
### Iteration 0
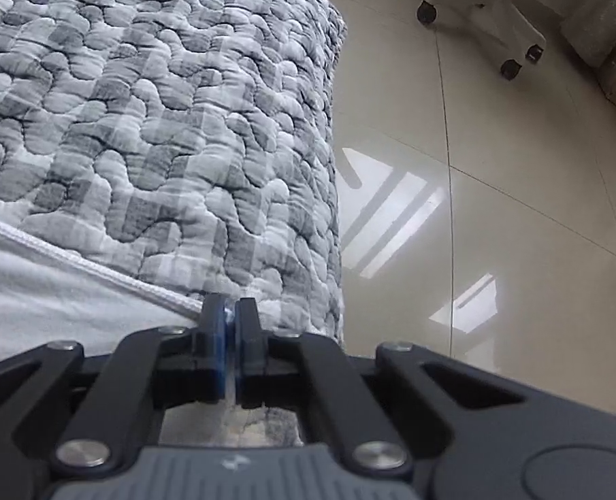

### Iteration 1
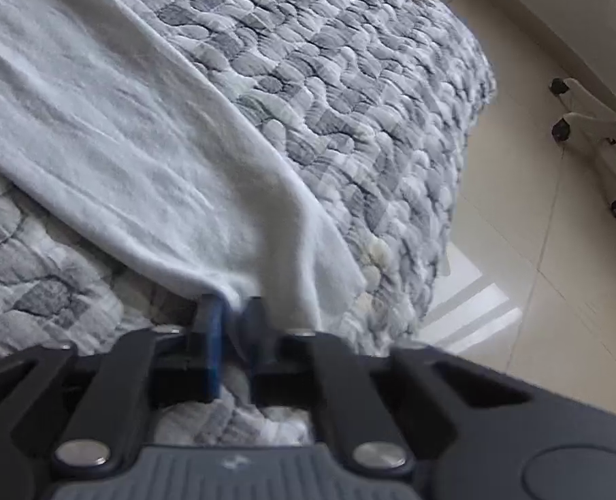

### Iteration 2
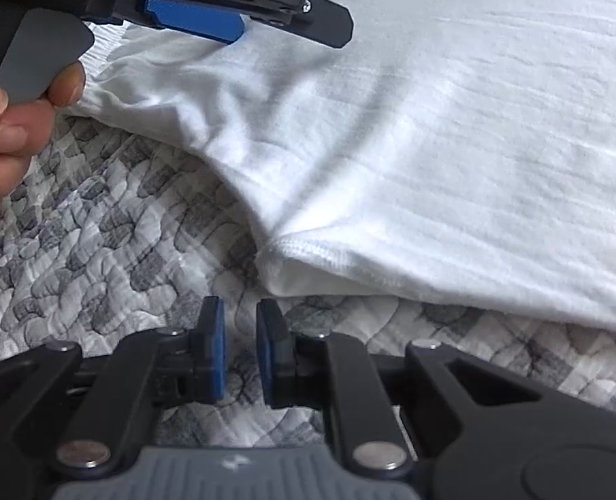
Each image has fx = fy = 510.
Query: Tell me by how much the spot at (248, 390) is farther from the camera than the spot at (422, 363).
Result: 3.0 inches.
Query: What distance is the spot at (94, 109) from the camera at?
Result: 11.0 inches.
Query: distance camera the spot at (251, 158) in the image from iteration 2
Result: 7.9 inches.
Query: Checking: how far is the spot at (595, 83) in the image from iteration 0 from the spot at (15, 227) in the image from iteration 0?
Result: 86.3 inches.
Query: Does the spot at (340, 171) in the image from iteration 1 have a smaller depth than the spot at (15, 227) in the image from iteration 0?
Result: No.
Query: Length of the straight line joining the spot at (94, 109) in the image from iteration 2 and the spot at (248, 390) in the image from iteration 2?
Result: 8.1 inches.
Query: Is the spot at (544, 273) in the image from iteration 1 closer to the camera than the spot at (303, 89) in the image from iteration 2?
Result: No.
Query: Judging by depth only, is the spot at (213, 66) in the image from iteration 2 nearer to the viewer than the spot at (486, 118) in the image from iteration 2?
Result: No.
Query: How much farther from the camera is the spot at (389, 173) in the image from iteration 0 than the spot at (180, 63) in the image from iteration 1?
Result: 27.7 inches.
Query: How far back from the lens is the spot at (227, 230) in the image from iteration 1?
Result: 7.1 inches.
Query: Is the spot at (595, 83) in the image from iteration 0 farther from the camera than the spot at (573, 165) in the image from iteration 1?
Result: Yes.
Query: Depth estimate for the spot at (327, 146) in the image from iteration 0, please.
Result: 11.2 inches.
